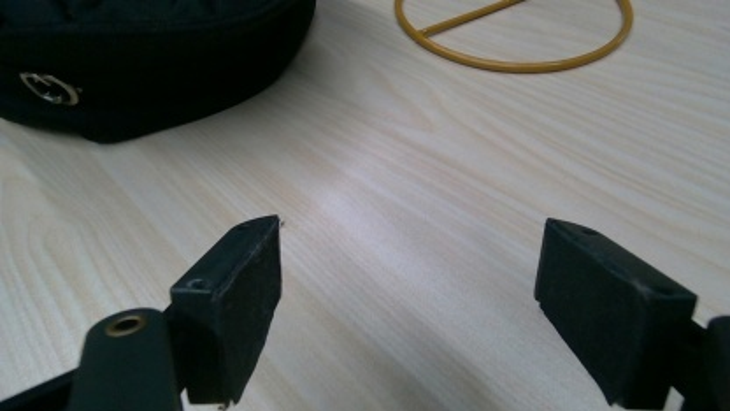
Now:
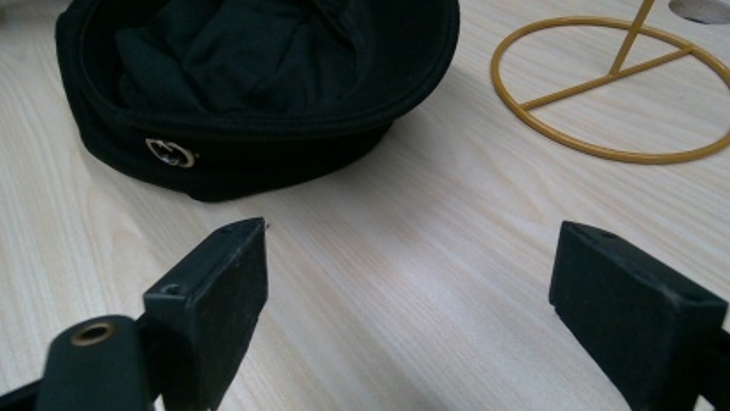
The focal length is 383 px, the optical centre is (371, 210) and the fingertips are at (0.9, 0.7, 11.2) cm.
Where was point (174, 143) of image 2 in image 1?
[51, 76]
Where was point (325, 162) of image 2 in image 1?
[225, 96]
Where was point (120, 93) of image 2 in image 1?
out of view
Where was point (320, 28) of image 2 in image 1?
out of view
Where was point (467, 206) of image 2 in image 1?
[362, 123]
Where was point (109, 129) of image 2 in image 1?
out of view
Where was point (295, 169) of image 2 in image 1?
[194, 105]
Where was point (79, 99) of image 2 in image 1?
out of view
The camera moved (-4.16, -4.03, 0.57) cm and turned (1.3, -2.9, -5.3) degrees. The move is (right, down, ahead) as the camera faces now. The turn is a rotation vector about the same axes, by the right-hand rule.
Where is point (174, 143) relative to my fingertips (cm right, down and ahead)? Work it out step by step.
In image 1: (51, 76)
Lens distortion: small
Without the rotation = (51, 76) rotated by (-1.3, 2.9, 5.3) degrees = (97, 64)
Disparity in y = 64 - 143 = -79 px
Pixels from centre = 64 - 210 = -146 px
Depth = (focal length * move down - pixels from centre * move ahead) / disparity = (383 * (-4.03) - (-146) * 0.57) / (-79) = (-1543.49 - (-83.22)) / (-79) = -1460.27 / (-79) = 18.5 cm
Right of the camera = (x - centre x) * depth / focal length = (174 - 371) * 18.5 / 383 = -9.5 cm
Down from the camera = (y - centre y) * depth / focal length = (143 - 210) * 18.5 / 383 = -3.2 cm
Offset = (right, down, depth) - fingertips = (-9.5, -3.2, 18.5) - (0.9, 0.7, 11.2) = (-10.4, -3.9, 7.3) cm
If I closed now, would that point be between the fingertips? no
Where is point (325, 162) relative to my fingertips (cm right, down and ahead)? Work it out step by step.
In image 1: (225, 96)
Lens distortion: small
Without the rotation = (225, 96) rotated by (-1.3, 2.9, 5.3) degrees = (258, 95)
Disparity in x = 258 - 325 = -67 px
Pixels from centre = 258 - 371 = -113 px
Depth = (focal length * move right - pixels from centre * move ahead) / disparity = (383 * (-4.16) - (-113) * 0.57) / (-67) = (-1593.28 - (-64.41)) / (-67) = -1528.87 / (-67) = 22.8 cm
Right of the camera = (x - centre x) * depth / focal length = (325 - 371) * 22.8 / 383 = -2.7 cm
Down from the camera = (y - centre y) * depth / focal length = (162 - 210) * 22.8 / 383 = -2.9 cm
Offset = (right, down, depth) - fingertips = (-2.7, -2.9, 22.8) - (0.9, 0.7, 11.2) = (-3.6, -3.6, 11.6) cm
If I closed now, would that point be between the fingertips? no
